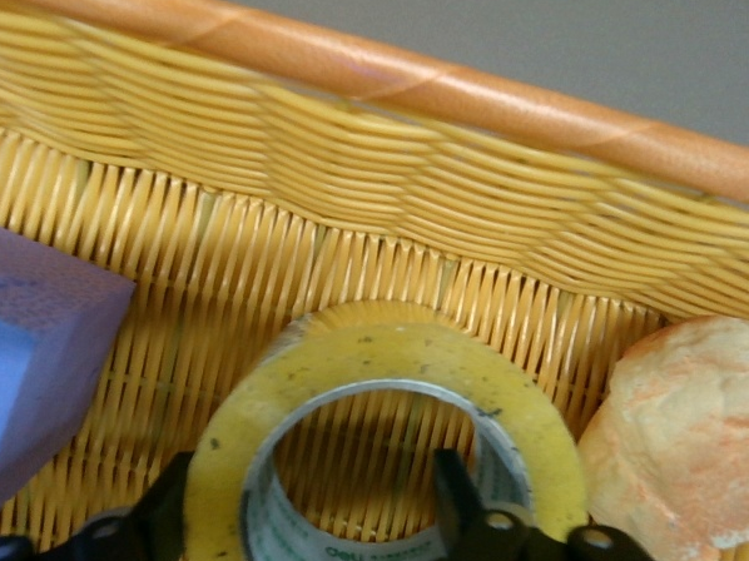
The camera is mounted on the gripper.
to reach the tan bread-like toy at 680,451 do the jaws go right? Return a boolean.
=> true
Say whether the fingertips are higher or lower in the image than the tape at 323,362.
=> lower
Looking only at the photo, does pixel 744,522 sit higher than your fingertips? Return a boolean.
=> false
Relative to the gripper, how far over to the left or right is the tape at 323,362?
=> 4 millimeters right
